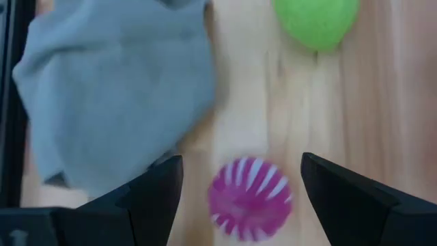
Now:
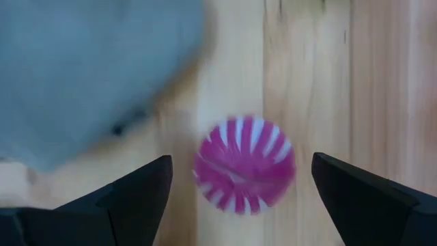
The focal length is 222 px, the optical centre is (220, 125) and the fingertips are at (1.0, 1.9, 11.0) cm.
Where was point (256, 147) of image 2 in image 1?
[254, 183]
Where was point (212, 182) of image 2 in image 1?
[219, 212]
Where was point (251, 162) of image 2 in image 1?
[250, 196]
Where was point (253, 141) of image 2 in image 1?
[252, 178]
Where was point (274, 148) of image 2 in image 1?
[269, 185]
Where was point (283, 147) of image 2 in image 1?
[278, 184]
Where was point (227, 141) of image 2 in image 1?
[231, 177]
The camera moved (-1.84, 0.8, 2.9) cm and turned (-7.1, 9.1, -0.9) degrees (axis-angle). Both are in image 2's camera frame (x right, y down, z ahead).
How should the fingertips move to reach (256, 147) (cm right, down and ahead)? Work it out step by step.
Match in image 1: (254, 183)
Lens distortion: small
With the camera's turn undone = (254, 183) rotated by (7.1, -9.1, 0.9) degrees = (217, 154)
Shift in x = 217 − 256 = -39 px
Pixels from centre = 217 − 220 = -3 px
Depth = (focal length × move right − pixels from centre × move ahead) ÷ shift = (222 × (-1.84) − (-3) × 2.9) ÷ (-39) = (-408.48 − (-8.7)) ÷ (-39) = -399.78 ÷ (-39) = 10.3 cm
Right of the camera = (x − centre x) × depth ÷ focal length = (256 − 220) × 10.3 ÷ 222 = 1.7 cm
Down from the camera = (y − centre y) × depth ÷ focal length = (147 − 125) × 10.3 ÷ 222 = 1.0 cm
From the fingertips = (right, down, depth) − fingertips = (1.7, 1.0, 10.3) − (1.0, 1.9, 11.0) = (0.7, -0.9, -0.7) cm
Between the fingers? maybe
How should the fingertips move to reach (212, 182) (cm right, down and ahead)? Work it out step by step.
Match in image 1: (219, 212)
Lens distortion: small
With the camera's turn undone = (219, 212) rotated by (7.1, -9.1, 0.9) degrees = (183, 182)
Shift in x = 183 − 212 = -29 px
Pixels from centre = 183 − 220 = -37 px
Depth = (focal length × move right − pixels from centre × move ahead) ÷ shift = (222 × (-1.84) − (-37) × 2.9) ÷ (-29) = (-408.48 − (-107.3)) ÷ (-29) = -301.18 ÷ (-29) = 10.4 cm
Right of the camera = (x − centre x) × depth ÷ focal length = (212 − 220) × 10.4 ÷ 222 = -0.4 cm
Down from the camera = (y − centre y) × depth ÷ focal length = (182 − 125) × 10.4 ÷ 222 = 2.7 cm
From the fingertips = (right, down, depth) − fingertips = (-0.4, 2.7, 10.4) − (1.0, 1.9, 11.0) = (-1.4, 0.8, -0.6) cm
Between the fingers? yes
